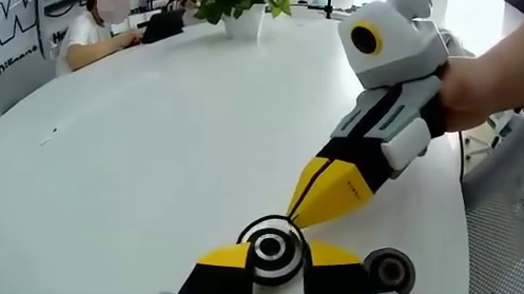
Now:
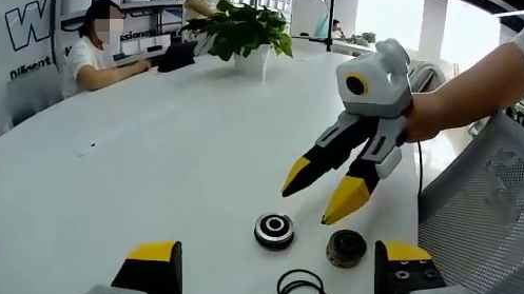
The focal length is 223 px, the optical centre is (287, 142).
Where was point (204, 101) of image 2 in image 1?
[186, 68]
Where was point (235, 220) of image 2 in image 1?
[211, 234]
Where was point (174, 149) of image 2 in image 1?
[141, 127]
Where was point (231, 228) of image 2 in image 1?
[204, 247]
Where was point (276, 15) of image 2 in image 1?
out of view
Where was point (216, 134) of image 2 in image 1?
[195, 104]
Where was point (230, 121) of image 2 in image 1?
[214, 88]
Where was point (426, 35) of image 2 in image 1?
hidden
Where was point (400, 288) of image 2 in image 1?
on the gripper
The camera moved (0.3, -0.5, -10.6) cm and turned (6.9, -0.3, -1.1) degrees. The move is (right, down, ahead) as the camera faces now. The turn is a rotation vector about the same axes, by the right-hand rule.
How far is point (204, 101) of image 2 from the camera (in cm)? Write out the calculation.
Same point in image 1: (186, 68)
Lens distortion: too large to triangulate
Depth by eye ≈ 58.1 cm
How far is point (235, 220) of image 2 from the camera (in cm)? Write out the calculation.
Same point in image 1: (211, 234)
Lens distortion: too large to triangulate
Depth by eye ≈ 25.2 cm
